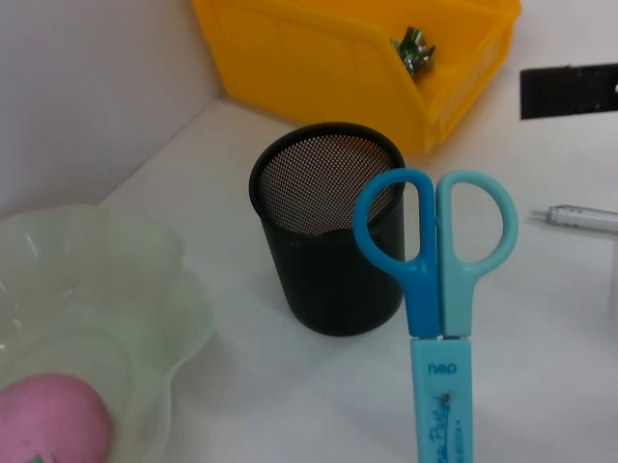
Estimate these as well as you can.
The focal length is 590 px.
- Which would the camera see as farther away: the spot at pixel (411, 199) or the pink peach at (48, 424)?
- The spot at pixel (411, 199) is farther.
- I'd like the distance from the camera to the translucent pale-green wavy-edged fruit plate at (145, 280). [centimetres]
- Roughly 37.6cm from the viewpoint.
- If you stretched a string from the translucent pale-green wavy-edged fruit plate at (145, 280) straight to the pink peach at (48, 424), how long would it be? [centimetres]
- Best guess: 10.6cm.
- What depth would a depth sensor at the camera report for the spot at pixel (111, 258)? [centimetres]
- It's 38.4cm away.
